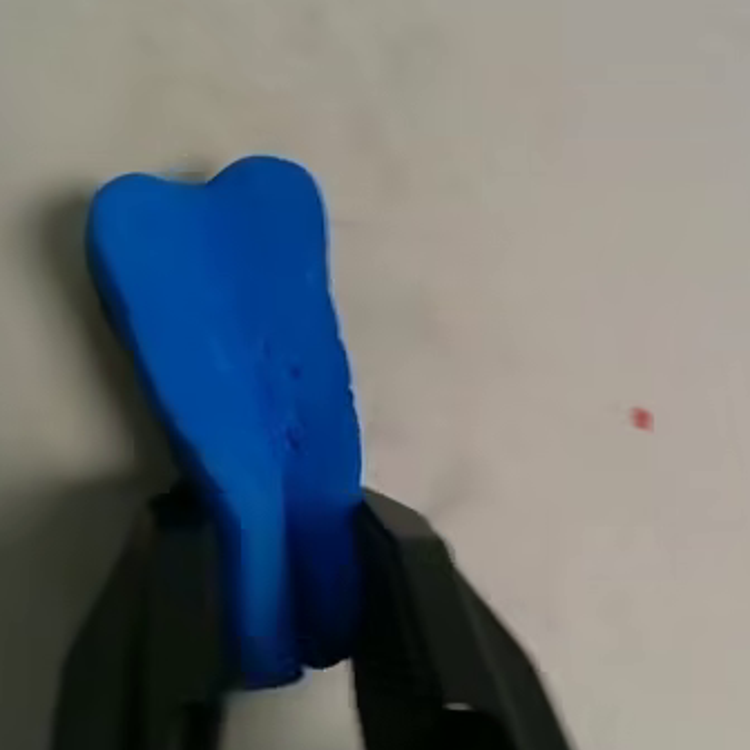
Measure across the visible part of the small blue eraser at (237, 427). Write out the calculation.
True span ≈ 6.9 cm
Opposite edges: (198, 181), (278, 684)
Apparent span = √((278 - 198)² + (684 - 181)²) = 509 px
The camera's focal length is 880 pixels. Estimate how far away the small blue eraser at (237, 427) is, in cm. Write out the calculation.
Depth = focal length · true span / apparent span = 880 · 6.9 / 509 = 11.9 cm
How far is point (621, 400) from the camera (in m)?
0.166
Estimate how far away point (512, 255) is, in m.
0.162
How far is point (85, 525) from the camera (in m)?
0.145
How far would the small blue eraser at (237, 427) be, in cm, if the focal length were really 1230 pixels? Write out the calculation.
Depth = focal length · true span / apparent span = 1230 · 6.9 / 509 = 16.7 cm
